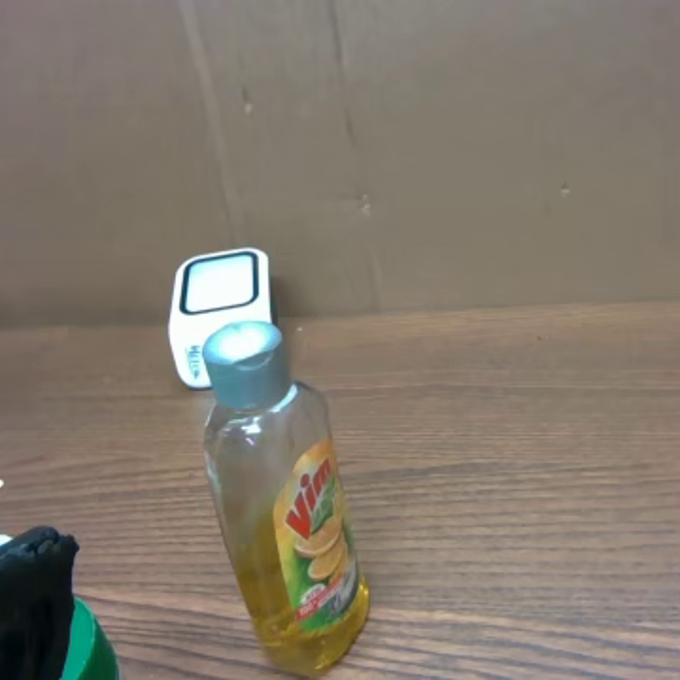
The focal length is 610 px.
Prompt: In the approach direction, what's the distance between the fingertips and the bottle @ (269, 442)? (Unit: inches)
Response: 5.0 inches

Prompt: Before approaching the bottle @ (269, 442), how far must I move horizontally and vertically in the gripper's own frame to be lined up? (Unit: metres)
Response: left: 0.049 metres, down: 0.064 metres

